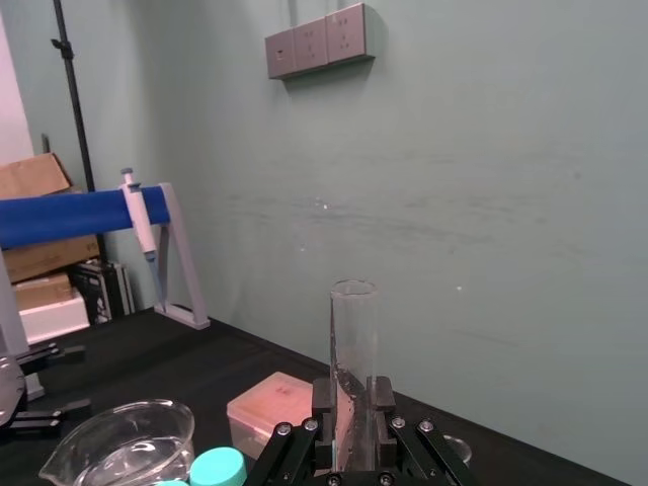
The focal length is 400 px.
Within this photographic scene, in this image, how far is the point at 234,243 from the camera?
1178mm

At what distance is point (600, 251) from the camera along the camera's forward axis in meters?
0.586

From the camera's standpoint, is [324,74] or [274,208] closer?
[324,74]

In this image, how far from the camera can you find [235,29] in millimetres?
985

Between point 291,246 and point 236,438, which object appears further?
point 291,246

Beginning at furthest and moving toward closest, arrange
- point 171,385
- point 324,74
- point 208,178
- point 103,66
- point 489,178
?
point 103,66 → point 208,178 → point 324,74 → point 489,178 → point 171,385

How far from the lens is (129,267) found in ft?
5.676

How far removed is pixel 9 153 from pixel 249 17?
2.011 metres

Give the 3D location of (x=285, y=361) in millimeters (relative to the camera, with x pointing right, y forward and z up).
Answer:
(-67, 622, -176)

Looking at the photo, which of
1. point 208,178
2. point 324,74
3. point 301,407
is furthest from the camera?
point 208,178

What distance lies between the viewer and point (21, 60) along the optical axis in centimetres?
204.1

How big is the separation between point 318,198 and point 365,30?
359 millimetres

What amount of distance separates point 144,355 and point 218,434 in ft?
0.885

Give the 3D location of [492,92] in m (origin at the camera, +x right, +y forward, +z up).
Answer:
(0.265, 0.638, 0.253)

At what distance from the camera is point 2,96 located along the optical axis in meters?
2.140

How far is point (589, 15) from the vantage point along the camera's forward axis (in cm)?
54.0

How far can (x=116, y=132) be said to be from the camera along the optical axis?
4.982ft

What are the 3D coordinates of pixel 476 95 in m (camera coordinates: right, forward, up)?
(0.245, 0.654, 0.254)

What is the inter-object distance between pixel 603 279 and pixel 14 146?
9.061 feet

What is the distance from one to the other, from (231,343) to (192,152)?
741 mm

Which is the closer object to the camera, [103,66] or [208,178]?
[208,178]

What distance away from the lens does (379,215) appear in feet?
2.712

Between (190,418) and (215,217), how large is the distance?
966 millimetres
